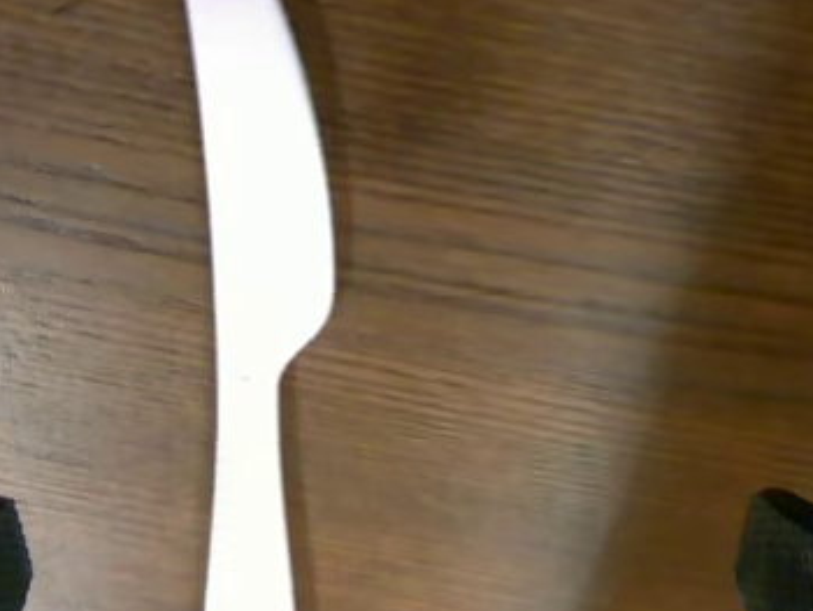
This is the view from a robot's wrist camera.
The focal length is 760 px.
Question: Suppose someone pokes the white plastic knife at (258, 266) so it slides right in the picture; does it go toward the centre or away from the centre of the frame?
Answer: Toward the centre.

Question: Is less or more of the white plastic knife at (258, 266) found on the photo's right half than on its left half?
Answer: Less.

